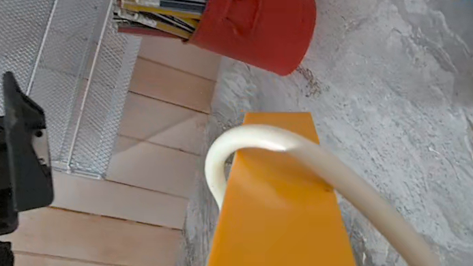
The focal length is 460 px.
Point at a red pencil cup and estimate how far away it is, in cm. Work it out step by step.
Pixel: (261, 17)
Edge pixels: (208, 0), (311, 36)
Apparent size = sqrt((311 - 208)^2 + (36 - 0)^2) = 109 px
Actual size ≈ 11.2 cm
Depth = focal length * actual size / apparent size = 460 * 11.2 / 109 = 47.3 cm
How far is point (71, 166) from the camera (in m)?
0.60
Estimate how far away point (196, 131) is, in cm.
74.8
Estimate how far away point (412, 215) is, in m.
0.29
